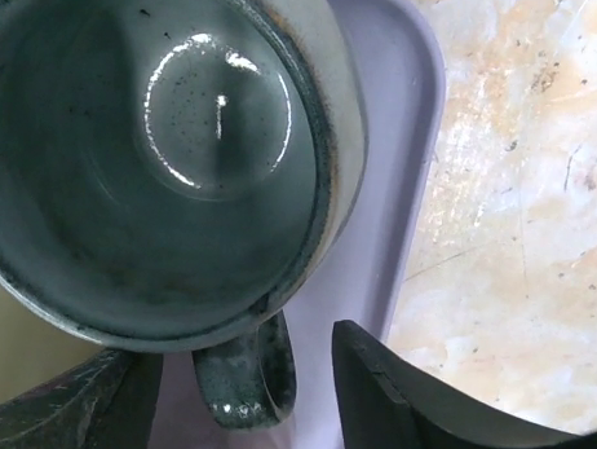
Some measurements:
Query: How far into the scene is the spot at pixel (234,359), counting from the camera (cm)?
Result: It's roughly 11.8cm from the lens.
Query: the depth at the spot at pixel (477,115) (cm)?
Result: Roughly 17.5cm from the viewpoint.
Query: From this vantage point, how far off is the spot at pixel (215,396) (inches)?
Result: Depth: 4.7in.
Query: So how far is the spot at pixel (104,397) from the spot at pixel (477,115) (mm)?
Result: About 145mm.
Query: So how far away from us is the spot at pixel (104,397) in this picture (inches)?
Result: 3.5in, roughly.
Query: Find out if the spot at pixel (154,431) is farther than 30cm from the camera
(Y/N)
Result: N
